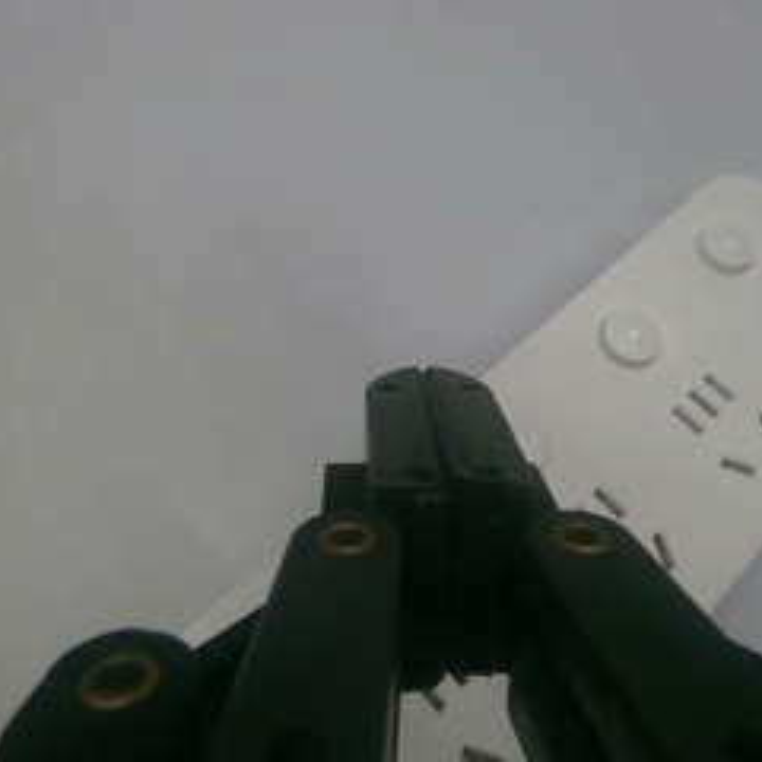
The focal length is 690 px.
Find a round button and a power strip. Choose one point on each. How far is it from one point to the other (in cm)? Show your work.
Round button: at (633, 338), depth ≈ 16.0 cm
Power strip: at (693, 388), depth ≈ 15.6 cm
Gap across the image ≈ 1.7 cm
Depth gap = 16.0 - 15.6 = 0.4 cm
Distance = sqrt(gap across the image^2 + depth gap^2) = sqrt(1.7^2 + 0.4^2) = 1.7 cm
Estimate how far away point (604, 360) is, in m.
0.158
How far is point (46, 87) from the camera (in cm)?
22.2
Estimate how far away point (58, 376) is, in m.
0.178
